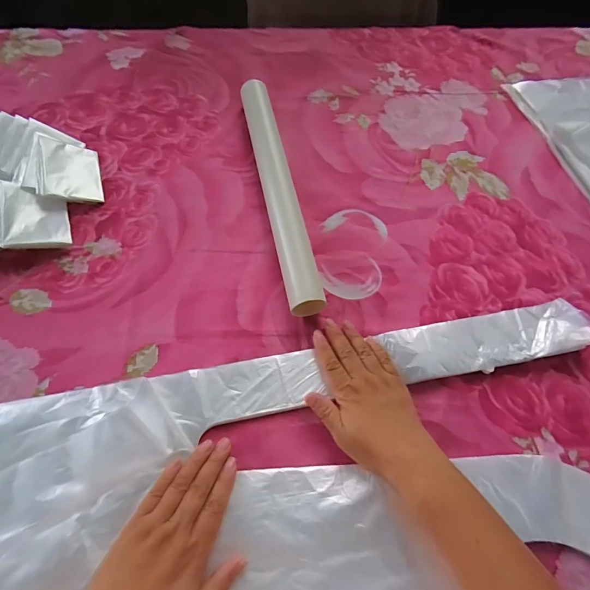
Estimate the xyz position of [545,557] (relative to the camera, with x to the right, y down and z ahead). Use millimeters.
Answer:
(219, 229, 327)

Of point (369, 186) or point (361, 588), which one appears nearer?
point (361, 588)

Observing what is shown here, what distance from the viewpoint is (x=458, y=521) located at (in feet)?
0.918

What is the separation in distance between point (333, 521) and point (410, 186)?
413mm

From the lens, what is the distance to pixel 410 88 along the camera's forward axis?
0.608 meters

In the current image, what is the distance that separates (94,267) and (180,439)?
8.58 inches

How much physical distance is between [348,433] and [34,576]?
0.263 metres

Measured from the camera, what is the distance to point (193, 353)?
15.28 inches

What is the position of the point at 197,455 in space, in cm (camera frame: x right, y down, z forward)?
(-8.7, 14.3, 33.4)

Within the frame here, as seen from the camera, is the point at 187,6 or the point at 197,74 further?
the point at 187,6

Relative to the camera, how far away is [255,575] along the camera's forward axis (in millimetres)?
298

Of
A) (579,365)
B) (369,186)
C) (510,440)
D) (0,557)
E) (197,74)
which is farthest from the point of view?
(197,74)

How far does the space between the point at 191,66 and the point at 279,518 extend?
24.69 inches

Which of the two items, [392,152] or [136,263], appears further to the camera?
[392,152]

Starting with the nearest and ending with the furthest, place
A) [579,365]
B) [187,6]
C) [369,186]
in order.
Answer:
[579,365], [369,186], [187,6]

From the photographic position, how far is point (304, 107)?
1.860ft

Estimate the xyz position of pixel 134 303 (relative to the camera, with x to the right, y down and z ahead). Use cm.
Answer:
(-17.3, 1.0, 40.4)

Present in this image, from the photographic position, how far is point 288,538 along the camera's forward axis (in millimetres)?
310

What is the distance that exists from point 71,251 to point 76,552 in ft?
0.967

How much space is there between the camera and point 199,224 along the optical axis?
45.8 centimetres

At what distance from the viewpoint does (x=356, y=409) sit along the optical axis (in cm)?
34.4

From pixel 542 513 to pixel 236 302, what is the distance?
0.351 m

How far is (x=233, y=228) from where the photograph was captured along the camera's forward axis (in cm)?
46.2
